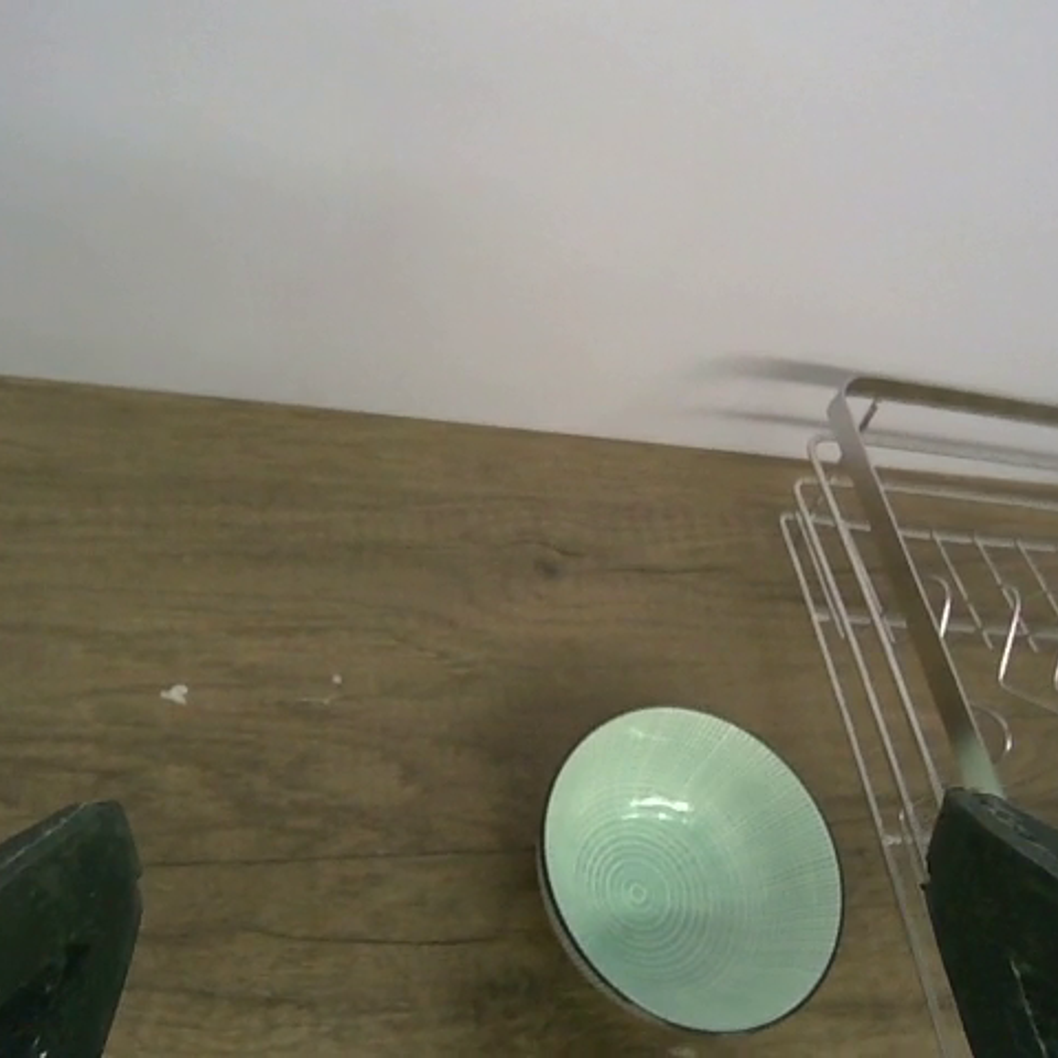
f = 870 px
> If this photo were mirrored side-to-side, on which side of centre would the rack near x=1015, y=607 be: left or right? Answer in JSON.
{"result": "left"}
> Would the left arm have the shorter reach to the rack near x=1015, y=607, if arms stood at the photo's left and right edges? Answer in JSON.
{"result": "no"}
